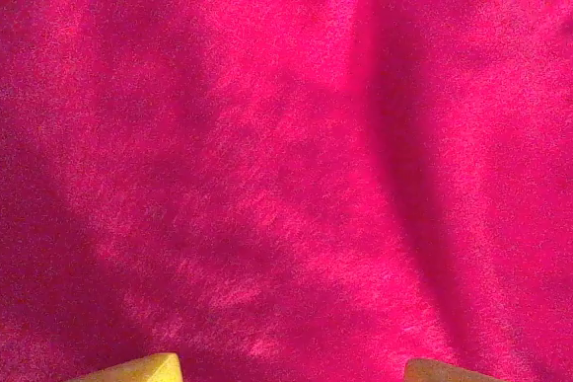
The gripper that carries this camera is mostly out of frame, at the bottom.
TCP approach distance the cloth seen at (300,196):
41 millimeters
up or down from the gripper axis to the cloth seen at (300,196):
up
